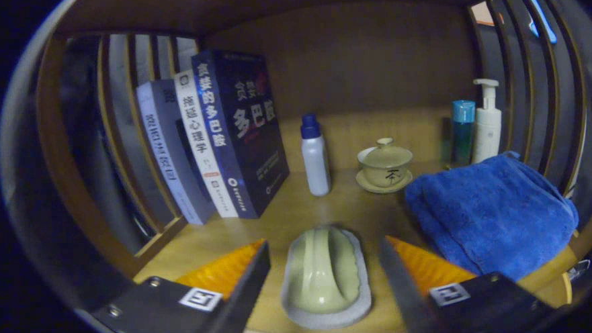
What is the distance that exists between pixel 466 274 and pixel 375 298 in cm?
11.3

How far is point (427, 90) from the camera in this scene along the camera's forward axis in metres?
0.328

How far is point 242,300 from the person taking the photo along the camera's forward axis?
0.086m

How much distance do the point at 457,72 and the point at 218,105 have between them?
1.358ft

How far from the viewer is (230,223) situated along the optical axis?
0.319m

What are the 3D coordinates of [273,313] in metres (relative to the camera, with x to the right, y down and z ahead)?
(-0.027, 0.155, 0.158)

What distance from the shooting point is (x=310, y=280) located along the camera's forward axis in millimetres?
140

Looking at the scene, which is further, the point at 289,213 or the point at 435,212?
the point at 289,213

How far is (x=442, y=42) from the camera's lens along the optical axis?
27.4 cm

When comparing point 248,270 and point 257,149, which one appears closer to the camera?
point 248,270

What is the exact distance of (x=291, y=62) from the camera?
36.8 cm

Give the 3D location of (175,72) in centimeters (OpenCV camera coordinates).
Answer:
(-22.3, -18.6, 31.8)

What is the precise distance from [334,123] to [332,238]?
27.7 cm

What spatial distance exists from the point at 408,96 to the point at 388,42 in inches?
4.81

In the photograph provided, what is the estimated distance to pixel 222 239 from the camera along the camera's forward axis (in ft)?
0.930

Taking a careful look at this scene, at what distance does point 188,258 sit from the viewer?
24.8 cm

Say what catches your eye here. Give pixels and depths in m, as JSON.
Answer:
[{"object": "pale green brush", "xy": [326, 276], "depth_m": 0.139}, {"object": "saucer", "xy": [378, 190], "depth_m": 0.307}, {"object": "blue cap", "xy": [310, 126], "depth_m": 0.317}, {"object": "teal bottle", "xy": [463, 131], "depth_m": 0.268}, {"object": "countertop", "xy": [354, 209], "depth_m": 0.297}, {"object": "folded blue towel", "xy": [492, 215], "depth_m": 0.134}]

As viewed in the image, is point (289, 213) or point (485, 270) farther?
point (289, 213)
